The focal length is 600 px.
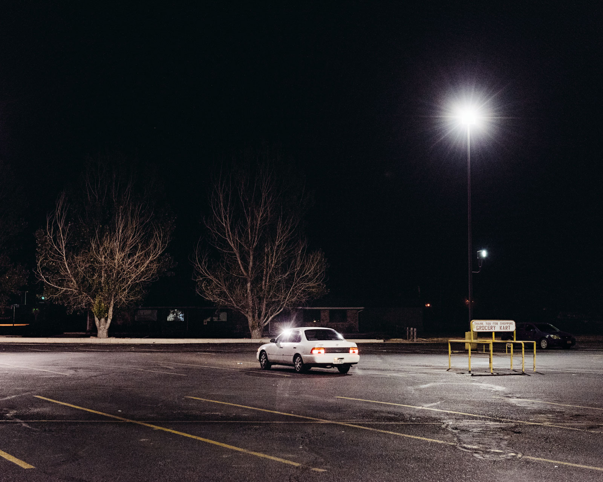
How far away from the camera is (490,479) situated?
21.1 ft

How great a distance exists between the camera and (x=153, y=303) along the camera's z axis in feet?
185

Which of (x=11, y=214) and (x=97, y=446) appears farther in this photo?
(x=11, y=214)

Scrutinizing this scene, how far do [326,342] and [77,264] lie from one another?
28.1 meters

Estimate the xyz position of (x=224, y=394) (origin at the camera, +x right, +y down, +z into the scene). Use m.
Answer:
(-1.65, 3.28, 12.92)

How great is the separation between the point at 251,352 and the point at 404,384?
1416 cm

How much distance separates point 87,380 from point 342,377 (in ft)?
22.2

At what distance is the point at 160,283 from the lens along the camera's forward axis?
196 ft

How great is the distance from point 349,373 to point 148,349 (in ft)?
49.7

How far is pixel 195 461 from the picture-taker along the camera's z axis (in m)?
7.20

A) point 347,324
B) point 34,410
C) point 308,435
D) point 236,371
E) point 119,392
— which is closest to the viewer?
point 308,435

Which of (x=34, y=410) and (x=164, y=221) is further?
(x=164, y=221)

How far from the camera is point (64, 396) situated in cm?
1267

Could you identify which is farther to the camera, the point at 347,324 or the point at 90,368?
the point at 347,324

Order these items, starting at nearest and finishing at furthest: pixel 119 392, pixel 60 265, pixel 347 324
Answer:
pixel 119 392 < pixel 60 265 < pixel 347 324

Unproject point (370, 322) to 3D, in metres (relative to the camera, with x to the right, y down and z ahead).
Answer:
(7.16, 8.39, 62.56)

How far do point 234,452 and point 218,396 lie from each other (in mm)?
5083

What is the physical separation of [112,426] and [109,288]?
32.9 m

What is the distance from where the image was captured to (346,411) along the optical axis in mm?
10844

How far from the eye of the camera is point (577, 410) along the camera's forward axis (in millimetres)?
10922

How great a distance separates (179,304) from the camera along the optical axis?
5653 cm

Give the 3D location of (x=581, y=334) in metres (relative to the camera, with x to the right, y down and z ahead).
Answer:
(23.88, 7.97, 51.53)

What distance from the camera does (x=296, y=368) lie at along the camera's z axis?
18.3m
